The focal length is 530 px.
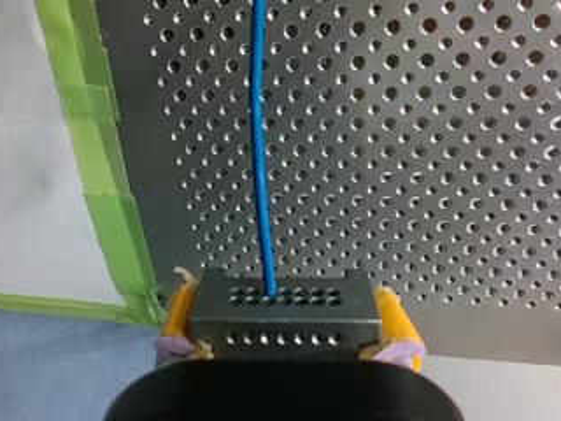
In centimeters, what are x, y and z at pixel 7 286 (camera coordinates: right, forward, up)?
(-26.2, 50.6, -7.3)

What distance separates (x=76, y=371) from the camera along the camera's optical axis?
0.59 m

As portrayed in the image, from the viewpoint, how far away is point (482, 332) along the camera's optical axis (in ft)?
1.35

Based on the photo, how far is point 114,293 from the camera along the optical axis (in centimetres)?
48.2

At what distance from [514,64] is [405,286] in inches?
7.10

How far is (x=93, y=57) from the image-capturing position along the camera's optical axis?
13.66 inches

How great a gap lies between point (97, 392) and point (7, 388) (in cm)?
10.7

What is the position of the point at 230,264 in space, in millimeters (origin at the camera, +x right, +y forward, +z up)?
(-41, 432, -44)

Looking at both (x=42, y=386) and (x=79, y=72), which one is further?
(x=42, y=386)

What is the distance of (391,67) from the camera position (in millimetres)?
316

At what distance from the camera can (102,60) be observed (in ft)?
1.14

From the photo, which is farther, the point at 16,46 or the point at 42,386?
the point at 42,386

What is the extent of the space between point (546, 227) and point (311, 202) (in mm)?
157

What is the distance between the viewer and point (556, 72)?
0.30 metres

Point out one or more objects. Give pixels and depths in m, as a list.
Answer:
- connector [284, 318]: 0.102 m

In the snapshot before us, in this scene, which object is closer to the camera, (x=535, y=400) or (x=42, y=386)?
(x=535, y=400)

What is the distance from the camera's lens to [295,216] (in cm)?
38.8

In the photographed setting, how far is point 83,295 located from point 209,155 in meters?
0.22
